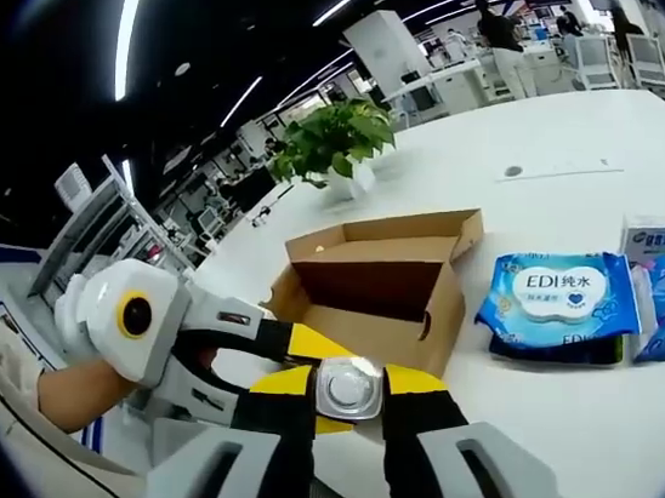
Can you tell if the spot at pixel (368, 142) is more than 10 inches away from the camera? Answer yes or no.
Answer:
Yes.
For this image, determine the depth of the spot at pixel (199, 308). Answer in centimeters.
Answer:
~16 centimeters.
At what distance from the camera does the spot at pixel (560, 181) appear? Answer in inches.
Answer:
~12 inches.
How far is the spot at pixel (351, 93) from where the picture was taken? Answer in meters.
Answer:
~5.32 meters.
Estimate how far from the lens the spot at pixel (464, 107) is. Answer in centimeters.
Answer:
~239 centimeters.
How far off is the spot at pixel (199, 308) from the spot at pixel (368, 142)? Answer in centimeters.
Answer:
~62 centimeters.
